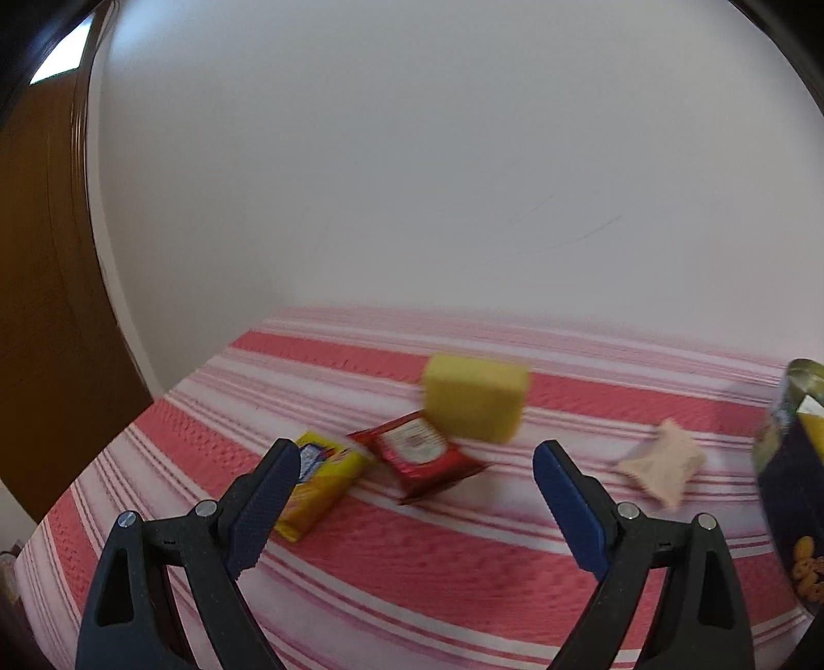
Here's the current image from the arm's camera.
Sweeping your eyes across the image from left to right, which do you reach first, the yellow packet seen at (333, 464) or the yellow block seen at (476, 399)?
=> The yellow packet.
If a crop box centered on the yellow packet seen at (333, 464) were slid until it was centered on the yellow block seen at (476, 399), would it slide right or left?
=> Right.
